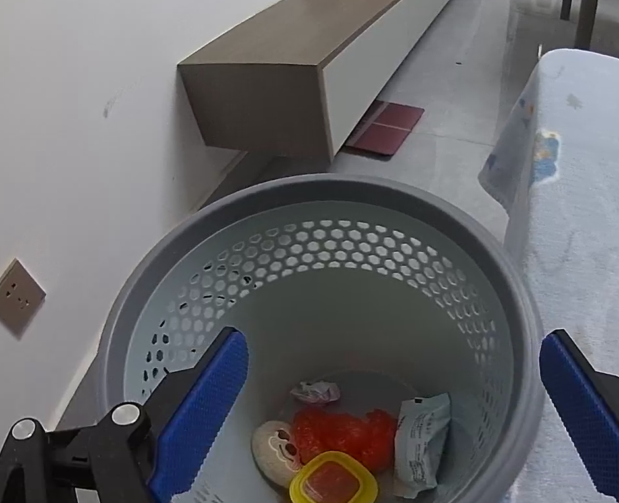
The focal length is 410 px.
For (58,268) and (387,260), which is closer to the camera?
(387,260)

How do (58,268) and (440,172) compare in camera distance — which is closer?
(58,268)

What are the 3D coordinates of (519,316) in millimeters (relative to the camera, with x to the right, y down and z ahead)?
(108, 36, 191)

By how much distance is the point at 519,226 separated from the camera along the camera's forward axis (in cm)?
28.6

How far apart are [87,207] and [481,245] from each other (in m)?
0.640

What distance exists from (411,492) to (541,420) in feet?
0.705

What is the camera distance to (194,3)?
693 mm

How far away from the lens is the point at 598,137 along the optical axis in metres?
0.303

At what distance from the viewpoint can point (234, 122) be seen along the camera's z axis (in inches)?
30.50

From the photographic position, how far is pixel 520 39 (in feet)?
4.862

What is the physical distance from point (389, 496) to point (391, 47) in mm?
931

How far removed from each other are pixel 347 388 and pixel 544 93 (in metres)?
0.398

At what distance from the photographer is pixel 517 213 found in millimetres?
306

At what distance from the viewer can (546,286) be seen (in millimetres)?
220

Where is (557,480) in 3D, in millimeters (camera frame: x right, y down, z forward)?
(113, 117, 148)

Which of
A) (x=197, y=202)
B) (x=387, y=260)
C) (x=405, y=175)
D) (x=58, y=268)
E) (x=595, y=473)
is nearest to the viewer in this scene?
(x=595, y=473)

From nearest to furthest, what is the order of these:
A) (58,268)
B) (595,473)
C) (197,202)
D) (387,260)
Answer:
1. (595,473)
2. (387,260)
3. (58,268)
4. (197,202)

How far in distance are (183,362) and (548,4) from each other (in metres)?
2.795

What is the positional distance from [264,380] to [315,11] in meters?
0.789

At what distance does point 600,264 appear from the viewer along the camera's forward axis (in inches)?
8.66

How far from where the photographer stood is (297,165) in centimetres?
106.2

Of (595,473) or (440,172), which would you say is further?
(440,172)

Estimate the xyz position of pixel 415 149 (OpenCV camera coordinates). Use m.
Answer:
(0.278, -0.272, 1.025)
